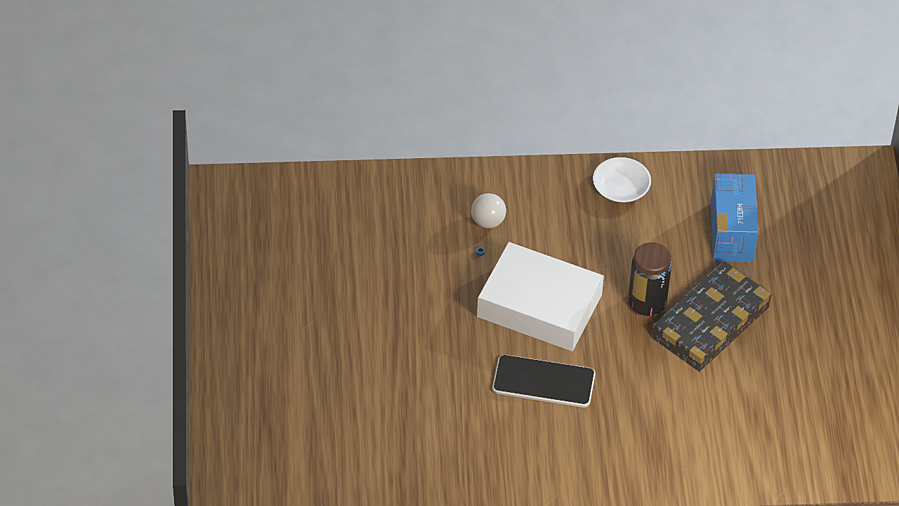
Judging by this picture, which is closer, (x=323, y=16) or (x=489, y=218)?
(x=489, y=218)

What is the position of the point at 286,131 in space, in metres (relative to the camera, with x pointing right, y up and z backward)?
(-0.333, 0.248, -6.321)

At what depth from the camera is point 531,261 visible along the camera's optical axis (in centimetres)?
495.5

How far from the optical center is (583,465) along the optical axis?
4774 mm

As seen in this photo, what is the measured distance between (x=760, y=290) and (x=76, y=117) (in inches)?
74.83

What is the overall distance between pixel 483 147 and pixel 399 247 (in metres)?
1.297

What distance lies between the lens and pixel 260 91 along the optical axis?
6387 millimetres

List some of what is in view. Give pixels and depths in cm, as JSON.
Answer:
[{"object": "jar", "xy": [650, 279], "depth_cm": 487.4}, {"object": "ball", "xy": [488, 210], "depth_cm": 502.0}]

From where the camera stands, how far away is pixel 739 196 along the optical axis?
5014mm

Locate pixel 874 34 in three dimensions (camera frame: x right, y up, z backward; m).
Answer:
(0.894, 0.459, -6.524)

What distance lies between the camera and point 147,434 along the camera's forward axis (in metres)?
5.845

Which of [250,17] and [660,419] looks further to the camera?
[250,17]

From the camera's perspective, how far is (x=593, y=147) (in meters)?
6.312

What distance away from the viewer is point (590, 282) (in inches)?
194.12

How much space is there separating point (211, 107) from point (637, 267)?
67.18 inches

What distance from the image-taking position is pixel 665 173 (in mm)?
5142

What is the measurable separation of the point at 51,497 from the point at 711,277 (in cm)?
146.0

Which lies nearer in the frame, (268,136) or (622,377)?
(622,377)
